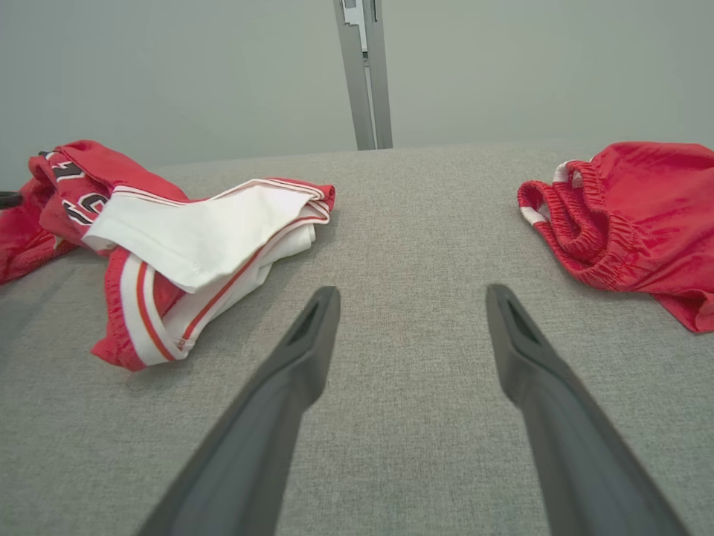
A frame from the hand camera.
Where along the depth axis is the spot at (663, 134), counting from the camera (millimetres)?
681 mm

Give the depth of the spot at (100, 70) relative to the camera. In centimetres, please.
73.2 cm

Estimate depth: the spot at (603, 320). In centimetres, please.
21.6 cm

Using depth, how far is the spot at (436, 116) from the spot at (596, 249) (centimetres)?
57.5 cm

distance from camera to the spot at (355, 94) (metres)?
0.719 m

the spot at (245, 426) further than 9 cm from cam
no

